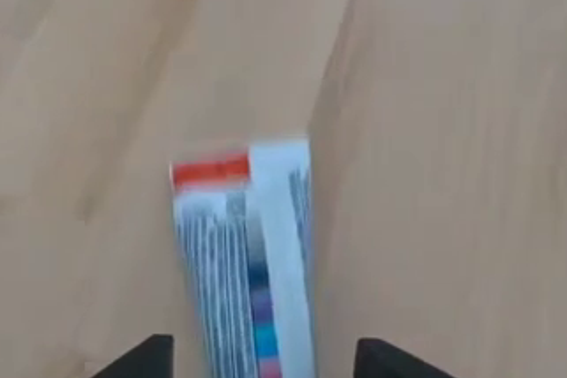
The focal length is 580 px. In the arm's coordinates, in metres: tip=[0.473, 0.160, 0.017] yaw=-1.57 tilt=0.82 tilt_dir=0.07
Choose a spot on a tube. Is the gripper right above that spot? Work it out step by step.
Tube: at (253, 292)
Where the gripper would land: (276, 367)
Offset right in the picture ≈ -0.004 m
Offset up in the picture ≈ 0.017 m
Picture right, in the arm's axes = (cos(yaw), sin(yaw)) = (cos(-1.57), sin(-1.57)) = (0.001, -1.000)
Picture up, in the arm's axes = (-sin(yaw), cos(yaw)) = (1.000, 0.001)
Move = offset right × picture right + offset up × picture up = -0.004 × (0.001, -1.000) + 0.017 × (1.000, 0.001) = (0.017, 0.004) m
Goal = tip + move = (0.473, 0.160) + (0.017, 0.004) = (0.490, 0.164) m
Distance to move = √(0.017² + 0.004²) = 0.017 m
Lined up (within 0.02 m)? 0.017 < 0.02, so yes
